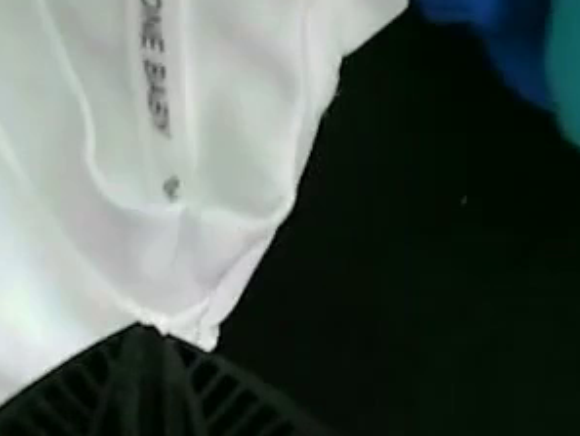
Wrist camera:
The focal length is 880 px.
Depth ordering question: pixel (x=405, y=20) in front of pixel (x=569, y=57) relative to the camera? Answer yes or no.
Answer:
No
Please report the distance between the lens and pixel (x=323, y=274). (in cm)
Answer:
It's roughly 17.1 cm from the lens.
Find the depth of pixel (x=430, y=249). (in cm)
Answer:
17.3 cm or so.
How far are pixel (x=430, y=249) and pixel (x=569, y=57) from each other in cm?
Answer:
That's roughly 5.0 cm.
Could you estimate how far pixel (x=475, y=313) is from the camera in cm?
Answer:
Pixel (x=475, y=313) sits about 17.7 cm away.
